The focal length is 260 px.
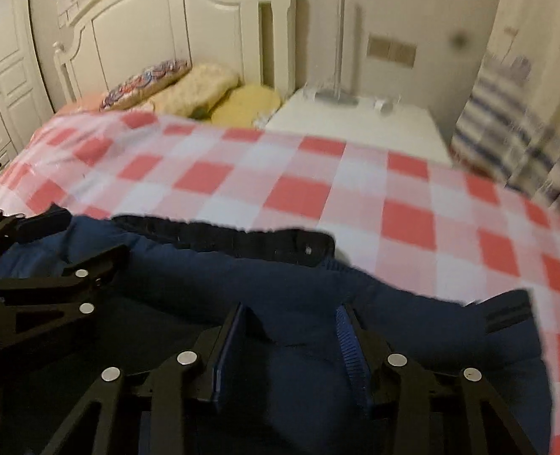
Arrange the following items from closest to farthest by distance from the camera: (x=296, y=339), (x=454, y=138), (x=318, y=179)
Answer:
(x=296, y=339), (x=318, y=179), (x=454, y=138)

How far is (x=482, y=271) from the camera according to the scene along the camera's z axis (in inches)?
7.65

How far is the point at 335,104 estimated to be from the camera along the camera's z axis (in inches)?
31.41

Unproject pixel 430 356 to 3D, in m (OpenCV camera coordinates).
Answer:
(0.074, 0.062, 0.100)

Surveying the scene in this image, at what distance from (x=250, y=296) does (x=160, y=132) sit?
1.206 ft

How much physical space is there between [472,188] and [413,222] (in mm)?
138

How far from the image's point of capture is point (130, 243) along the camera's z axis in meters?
0.160

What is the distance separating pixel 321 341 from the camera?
114 mm

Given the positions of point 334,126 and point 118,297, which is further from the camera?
point 334,126

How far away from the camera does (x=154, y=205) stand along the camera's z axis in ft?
0.872

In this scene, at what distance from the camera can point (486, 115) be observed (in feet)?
1.652

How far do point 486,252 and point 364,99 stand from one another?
804mm

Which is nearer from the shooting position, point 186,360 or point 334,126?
point 186,360

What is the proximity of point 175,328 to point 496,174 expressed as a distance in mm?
824

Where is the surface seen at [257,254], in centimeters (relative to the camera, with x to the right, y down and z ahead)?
(-1.6, 1.9, 18.0)

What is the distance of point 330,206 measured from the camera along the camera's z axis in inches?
9.95

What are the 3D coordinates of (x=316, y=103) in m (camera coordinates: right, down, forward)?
(0.118, -0.422, 0.807)

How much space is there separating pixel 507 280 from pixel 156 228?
0.340 metres

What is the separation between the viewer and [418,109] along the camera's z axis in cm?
81.4

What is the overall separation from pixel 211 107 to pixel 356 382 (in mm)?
910

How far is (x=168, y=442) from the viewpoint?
0.039 meters

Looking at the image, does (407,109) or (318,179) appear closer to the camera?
(318,179)

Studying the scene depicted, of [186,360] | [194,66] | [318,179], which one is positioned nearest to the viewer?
[186,360]
